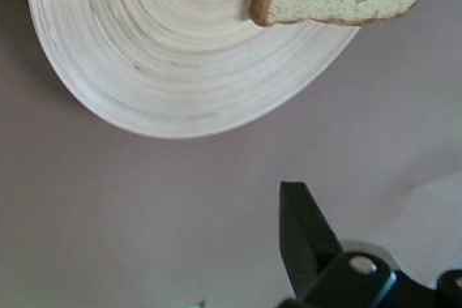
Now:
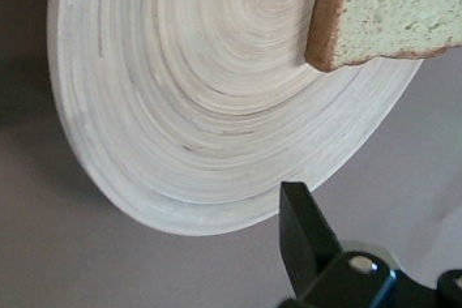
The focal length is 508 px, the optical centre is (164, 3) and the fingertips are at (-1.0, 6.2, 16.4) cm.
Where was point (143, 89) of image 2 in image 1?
[101, 16]
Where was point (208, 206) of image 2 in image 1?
[151, 115]
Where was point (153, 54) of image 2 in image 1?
out of view
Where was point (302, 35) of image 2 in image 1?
out of view
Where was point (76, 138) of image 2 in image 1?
[44, 41]
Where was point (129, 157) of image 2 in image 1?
[87, 63]
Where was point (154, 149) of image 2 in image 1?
[108, 62]
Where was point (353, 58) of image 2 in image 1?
[285, 17]
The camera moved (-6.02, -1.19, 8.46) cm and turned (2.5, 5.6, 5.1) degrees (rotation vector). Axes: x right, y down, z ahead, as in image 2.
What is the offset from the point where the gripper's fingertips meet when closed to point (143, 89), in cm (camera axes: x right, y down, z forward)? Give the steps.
Match in image 1: (101, 16)
Lens distortion: small
Corrected for the turn = (101, 16) rotated by (-2.5, -5.6, -5.1) degrees = (52, 47)
Parallax in x = 52 - 143 = -91 px
Pixels from centre = 52 - 164 = -112 px
Depth = (focal length × move right - pixels from centre × move ahead) / parallax = (508 × (-6.02) - (-112) × 8.46) / (-91) = (-3058.16 - (-947.52)) / (-91) = -2110.64 / (-91) = 23.2 cm
Right of the camera = (x - centre x) × depth / focal length = (143 - 164) × 23.2 / 508 = -1.0 cm
Down from the camera = (y - centre y) × depth / focal length = (89 - 3) × 23.2 / 508 = 3.9 cm
Offset = (right, down, depth) - fingertips = (-1.0, 3.9, 23.2) - (-1.0, 6.2, 16.4) = (0.0, -2.3, 6.8) cm
Would closing now pinch that exact spot? no
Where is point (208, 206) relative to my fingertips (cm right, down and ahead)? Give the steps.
Match in image 1: (151, 115)
Lens distortion: small
Corrected for the turn = (151, 115) rotated by (-2.5, -5.6, -5.1) degrees = (112, 142)
Parallax in x = 112 - 208 = -96 px
Pixels from centre = 112 - 164 = -52 px
Depth = (focal length × move right - pixels from centre × move ahead) / parallax = (508 × (-6.02) - (-52) × 8.46) / (-96) = (-3058.16 - (-439.92)) / (-96) = -2618.24 / (-96) = 27.3 cm
Right of the camera = (x - centre x) × depth / focal length = (208 - 164) × 27.3 / 508 = 2.4 cm
Down from the camera = (y - centre y) × depth / focal length = (206 - 3) × 27.3 / 508 = 10.9 cm
Offset = (right, down, depth) - fingertips = (2.4, 10.9, 27.3) - (-1.0, 6.2, 16.4) = (3.4, 4.7, 10.9) cm
Would closing now pinch that exact spot? no
